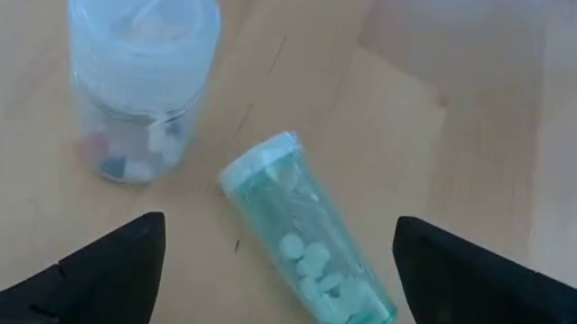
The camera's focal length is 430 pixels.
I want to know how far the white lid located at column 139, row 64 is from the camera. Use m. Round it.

0.08 metres

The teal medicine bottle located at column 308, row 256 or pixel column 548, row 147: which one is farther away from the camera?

Pixel column 548, row 147

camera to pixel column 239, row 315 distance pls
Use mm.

129 millimetres

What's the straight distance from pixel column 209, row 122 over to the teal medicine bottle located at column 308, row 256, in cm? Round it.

6 centimetres

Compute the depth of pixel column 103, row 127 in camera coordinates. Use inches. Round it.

4 inches

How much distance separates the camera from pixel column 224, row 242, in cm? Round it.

14 centimetres

